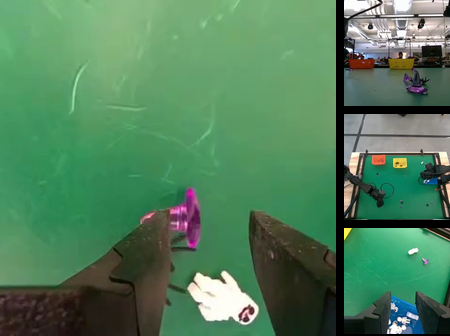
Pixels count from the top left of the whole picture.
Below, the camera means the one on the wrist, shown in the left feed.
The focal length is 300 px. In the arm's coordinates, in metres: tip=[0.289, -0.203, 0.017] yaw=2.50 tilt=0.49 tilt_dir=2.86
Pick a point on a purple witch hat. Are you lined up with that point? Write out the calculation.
Purple witch hat: pixel (186, 219)
Going straight down, the gripper lands at: (197, 214)
Error right in the picture ≈ -0.004 m
Error up in the picture ≈ -0.001 m
Picture right, in the arm's axes = (cos(yaw), sin(yaw)) = (cos(2.50), sin(2.50)) = (-0.801, 0.598)
Picture up, in the arm's axes = (-sin(yaw), cos(yaw)) = (-0.598, -0.801)
Move = error right × picture right + error up × picture up = -0.004 × (-0.801, 0.598) + (-0.001) × (-0.598, -0.801) = (0.004, -0.002) m
Target = tip + move = (0.289, -0.203) + (0.004, -0.002) = (0.293, -0.205) m
Distance to move = √(0.004² + (-0.002)²) = 0.004 m
Lined up (within 0.02 m)? 0.004 < 0.02, so yes
